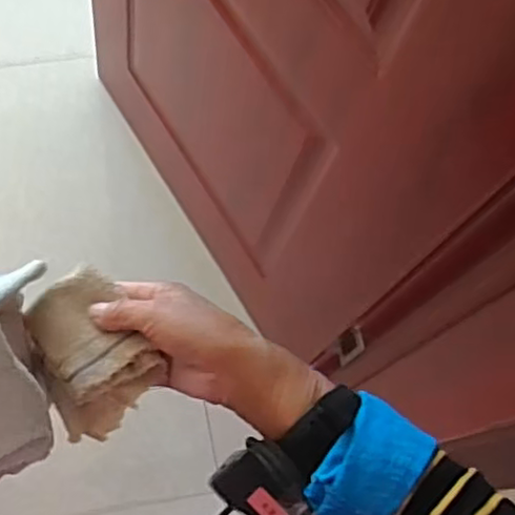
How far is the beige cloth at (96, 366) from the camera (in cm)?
48.6
